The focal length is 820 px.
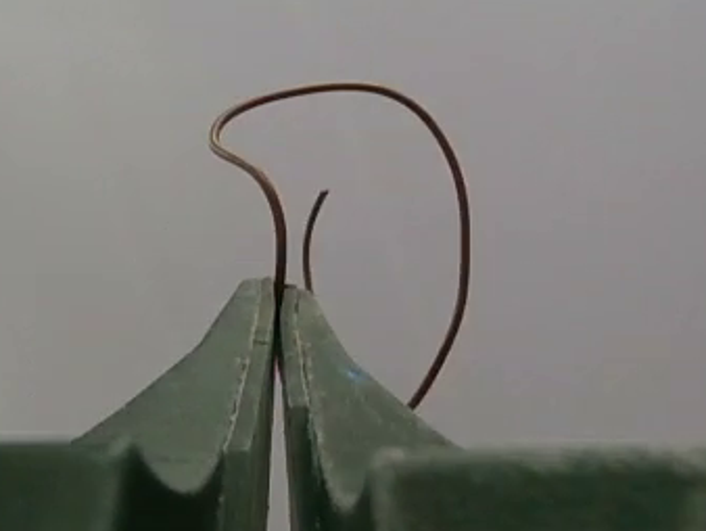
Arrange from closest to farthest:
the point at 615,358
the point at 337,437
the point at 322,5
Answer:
the point at 337,437 → the point at 322,5 → the point at 615,358

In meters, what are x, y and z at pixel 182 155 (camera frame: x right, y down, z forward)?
(-0.126, -0.081, 0.595)

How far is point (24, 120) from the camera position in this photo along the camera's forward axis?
59.2 centimetres

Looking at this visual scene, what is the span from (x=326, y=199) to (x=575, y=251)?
0.599 feet

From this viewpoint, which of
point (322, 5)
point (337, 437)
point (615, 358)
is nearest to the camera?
point (337, 437)

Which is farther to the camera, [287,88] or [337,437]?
[287,88]

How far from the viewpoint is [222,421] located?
0.085m

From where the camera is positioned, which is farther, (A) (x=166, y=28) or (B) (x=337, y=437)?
(A) (x=166, y=28)

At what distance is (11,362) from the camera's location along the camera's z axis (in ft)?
2.069

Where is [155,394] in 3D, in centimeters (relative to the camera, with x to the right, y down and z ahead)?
(-2.2, 1.4, 9.3)

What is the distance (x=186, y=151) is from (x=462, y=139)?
0.201 metres

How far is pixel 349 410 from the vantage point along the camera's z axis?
89 mm

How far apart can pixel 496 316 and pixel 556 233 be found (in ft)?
0.245

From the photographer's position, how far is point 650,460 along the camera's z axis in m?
0.036

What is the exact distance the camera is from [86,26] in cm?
57.6

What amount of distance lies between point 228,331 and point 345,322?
504 millimetres

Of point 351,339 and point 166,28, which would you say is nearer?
point 166,28

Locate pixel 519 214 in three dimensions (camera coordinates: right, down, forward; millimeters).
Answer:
(118, -38, 599)

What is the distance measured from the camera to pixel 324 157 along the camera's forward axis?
0.594m

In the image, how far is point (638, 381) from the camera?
622mm

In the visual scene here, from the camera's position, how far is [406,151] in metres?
0.592

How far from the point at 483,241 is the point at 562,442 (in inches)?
6.39

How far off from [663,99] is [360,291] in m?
0.253
